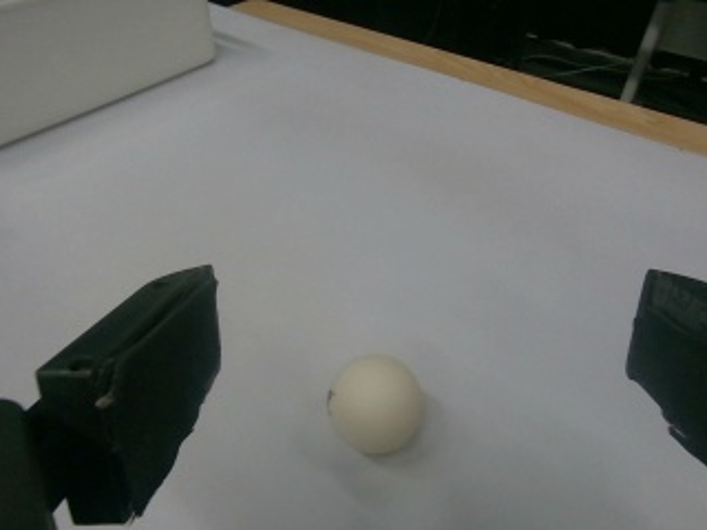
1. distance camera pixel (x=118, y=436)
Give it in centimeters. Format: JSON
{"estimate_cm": 6.4}
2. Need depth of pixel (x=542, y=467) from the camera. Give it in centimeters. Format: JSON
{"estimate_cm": 20.1}
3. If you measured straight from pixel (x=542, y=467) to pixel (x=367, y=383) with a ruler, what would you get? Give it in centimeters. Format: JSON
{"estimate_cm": 8.5}
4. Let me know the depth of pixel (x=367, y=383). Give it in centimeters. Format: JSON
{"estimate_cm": 19.2}
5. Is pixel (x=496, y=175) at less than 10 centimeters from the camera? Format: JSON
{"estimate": false}
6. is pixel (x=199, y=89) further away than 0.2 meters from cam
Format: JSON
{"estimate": true}
